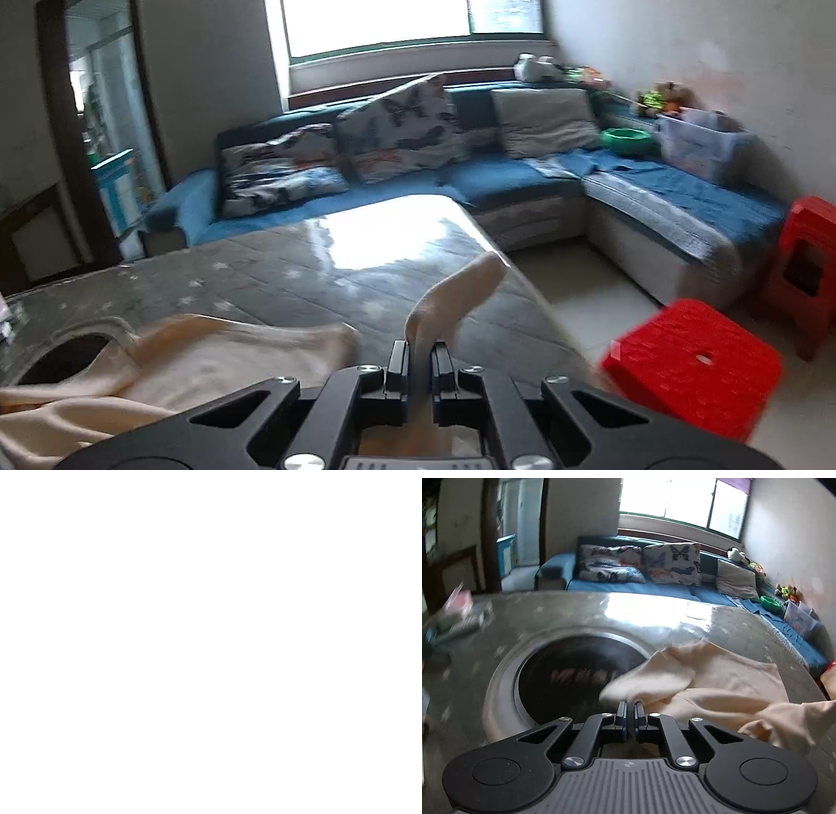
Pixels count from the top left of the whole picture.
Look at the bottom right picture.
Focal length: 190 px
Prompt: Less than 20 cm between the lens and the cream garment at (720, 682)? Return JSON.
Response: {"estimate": false}

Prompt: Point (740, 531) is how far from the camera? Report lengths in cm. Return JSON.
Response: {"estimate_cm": 227}

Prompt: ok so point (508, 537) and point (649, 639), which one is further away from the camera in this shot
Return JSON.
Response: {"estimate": "point (508, 537)"}

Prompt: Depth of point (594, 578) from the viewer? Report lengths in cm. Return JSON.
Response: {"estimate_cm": 153}

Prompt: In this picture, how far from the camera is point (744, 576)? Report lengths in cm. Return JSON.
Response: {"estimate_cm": 189}

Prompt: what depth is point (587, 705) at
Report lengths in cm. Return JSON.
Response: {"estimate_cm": 26}

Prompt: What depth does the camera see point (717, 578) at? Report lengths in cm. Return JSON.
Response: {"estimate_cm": 197}

